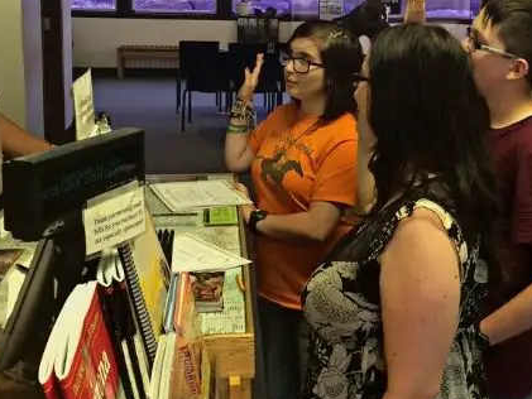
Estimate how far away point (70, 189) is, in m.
0.843
